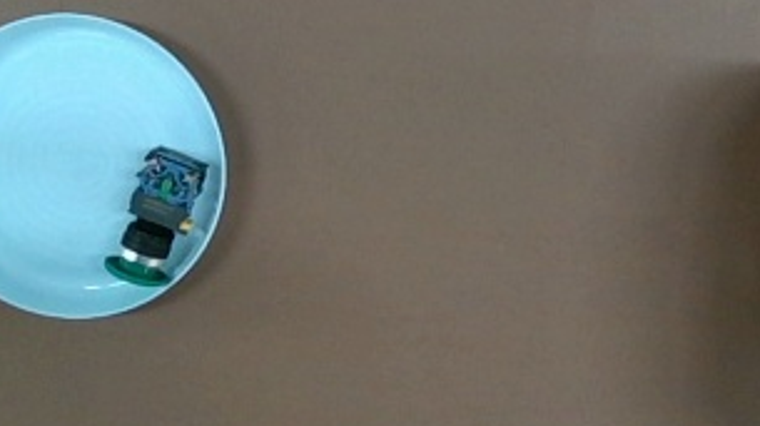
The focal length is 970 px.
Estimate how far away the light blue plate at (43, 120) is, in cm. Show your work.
Actual size ≈ 18.0 cm
Opposite edges: (71, 16), (71, 317)
Size in pixels = 317 - 16 = 301 px
Depth = focal length × actual size / size in pixels = 970 × 18.0 / 301 = 58.0 cm
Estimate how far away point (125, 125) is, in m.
0.585
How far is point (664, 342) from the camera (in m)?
0.609
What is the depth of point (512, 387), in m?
0.611
